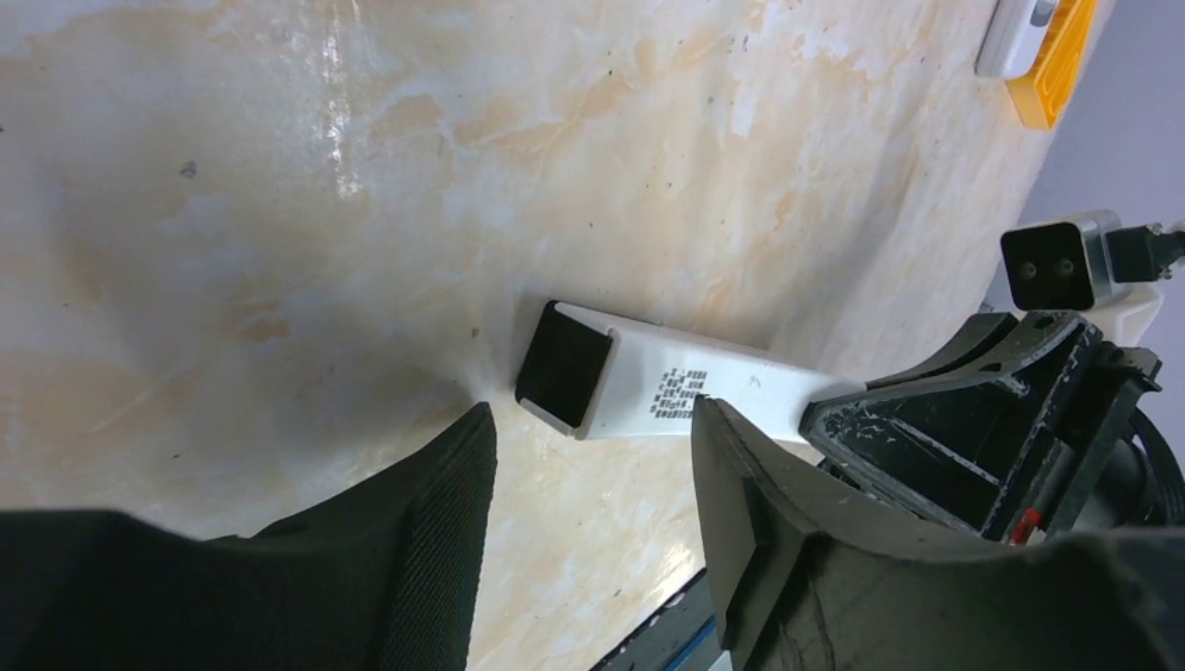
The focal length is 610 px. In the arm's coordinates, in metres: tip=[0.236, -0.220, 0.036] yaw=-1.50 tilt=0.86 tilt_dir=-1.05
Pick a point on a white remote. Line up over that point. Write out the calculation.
White remote: at (1022, 41)
Spot straight below the gripper: (602, 413)
Offset right in the image ≈ 0.311 m
Offset up in the image ≈ 0.069 m
Image right, in the arm's axes = (cos(yaw), sin(yaw)) = (cos(-1.50), sin(-1.50)) = (0.071, -0.997)
Image up, in the arm's axes = (-sin(yaw), cos(yaw)) = (0.997, 0.071)
Move = offset right × image right + offset up × image up = 0.311 × (0.071, -0.997) + 0.069 × (0.997, 0.071) = (0.091, -0.305) m
Goal = tip + move = (0.236, -0.220) + (0.091, -0.305) = (0.327, -0.525) m
Distance to move = √(0.091² + (-0.305)²) = 0.318 m
Lined up before moving (within 0.02 m)? 0.318 ≥ 0.02, so no
